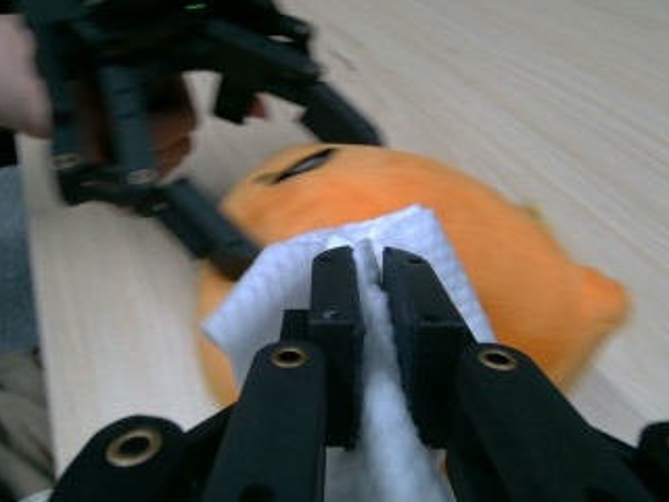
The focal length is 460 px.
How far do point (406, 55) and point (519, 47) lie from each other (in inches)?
3.52

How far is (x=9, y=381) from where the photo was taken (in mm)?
334

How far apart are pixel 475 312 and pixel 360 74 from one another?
11.58 inches

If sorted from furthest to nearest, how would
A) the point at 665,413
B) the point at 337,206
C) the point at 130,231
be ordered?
the point at 130,231
the point at 665,413
the point at 337,206

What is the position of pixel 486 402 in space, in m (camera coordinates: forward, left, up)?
(0.060, -0.020, -0.020)

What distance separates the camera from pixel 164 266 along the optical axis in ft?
0.82

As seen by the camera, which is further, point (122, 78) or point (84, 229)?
point (84, 229)

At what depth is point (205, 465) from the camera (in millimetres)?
63

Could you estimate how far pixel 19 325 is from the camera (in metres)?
1.06

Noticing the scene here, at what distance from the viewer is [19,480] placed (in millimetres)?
256

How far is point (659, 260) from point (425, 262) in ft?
0.63

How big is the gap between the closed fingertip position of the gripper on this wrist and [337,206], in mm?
30

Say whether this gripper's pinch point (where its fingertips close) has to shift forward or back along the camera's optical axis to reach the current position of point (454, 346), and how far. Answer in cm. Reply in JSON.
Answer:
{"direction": "back", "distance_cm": 3.9}

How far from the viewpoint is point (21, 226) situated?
1280mm

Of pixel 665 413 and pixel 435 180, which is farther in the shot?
pixel 665 413

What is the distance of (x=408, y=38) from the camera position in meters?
0.39

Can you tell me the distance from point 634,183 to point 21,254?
139.7cm

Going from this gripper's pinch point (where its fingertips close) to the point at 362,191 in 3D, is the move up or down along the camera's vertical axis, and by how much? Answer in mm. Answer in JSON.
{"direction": "up", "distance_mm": 26}

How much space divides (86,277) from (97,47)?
142 mm

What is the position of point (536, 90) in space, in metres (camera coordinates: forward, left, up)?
(0.326, -0.143, 0.114)

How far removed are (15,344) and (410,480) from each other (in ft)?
4.06

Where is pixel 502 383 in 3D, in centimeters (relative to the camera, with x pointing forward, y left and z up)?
(6.3, -2.3, -1.8)

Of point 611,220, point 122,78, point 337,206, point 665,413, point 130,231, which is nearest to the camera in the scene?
point 337,206

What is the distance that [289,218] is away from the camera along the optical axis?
13.4cm

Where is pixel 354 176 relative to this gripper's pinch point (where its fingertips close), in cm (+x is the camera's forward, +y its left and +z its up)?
(2.9, -0.1, 3.2)

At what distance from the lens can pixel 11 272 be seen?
117.1cm
